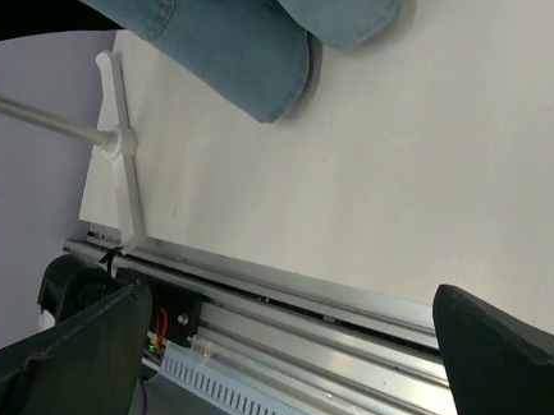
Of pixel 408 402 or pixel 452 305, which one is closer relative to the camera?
pixel 452 305

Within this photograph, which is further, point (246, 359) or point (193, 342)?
point (193, 342)

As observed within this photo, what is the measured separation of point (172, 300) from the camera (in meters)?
0.650

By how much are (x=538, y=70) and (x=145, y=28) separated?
1.052ft

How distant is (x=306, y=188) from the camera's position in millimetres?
537

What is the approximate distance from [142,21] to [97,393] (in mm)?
369

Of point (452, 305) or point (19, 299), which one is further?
point (19, 299)

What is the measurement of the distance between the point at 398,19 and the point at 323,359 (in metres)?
0.340

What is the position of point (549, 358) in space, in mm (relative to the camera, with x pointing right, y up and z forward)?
(49, -27, 86)

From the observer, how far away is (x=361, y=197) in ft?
1.596

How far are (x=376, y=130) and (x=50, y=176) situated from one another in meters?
0.634

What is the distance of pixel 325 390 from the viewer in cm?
47.5

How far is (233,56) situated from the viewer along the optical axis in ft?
1.562

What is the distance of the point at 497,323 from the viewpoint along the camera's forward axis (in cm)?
10.7

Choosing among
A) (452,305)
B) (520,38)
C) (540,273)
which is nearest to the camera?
(452,305)

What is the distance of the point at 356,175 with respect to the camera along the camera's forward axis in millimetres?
494

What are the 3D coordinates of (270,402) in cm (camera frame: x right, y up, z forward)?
(-0.7, -20.6, 51.9)

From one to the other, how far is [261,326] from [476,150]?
289 millimetres

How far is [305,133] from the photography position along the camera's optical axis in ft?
1.809

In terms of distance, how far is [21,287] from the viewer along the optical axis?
34.32 inches

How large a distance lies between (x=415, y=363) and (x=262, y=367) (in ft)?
0.593

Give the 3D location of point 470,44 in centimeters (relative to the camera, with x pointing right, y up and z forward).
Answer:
(16.8, 14.2, 43.3)

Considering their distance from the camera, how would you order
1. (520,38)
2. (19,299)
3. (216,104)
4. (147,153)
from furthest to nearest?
1. (19,299)
2. (147,153)
3. (216,104)
4. (520,38)
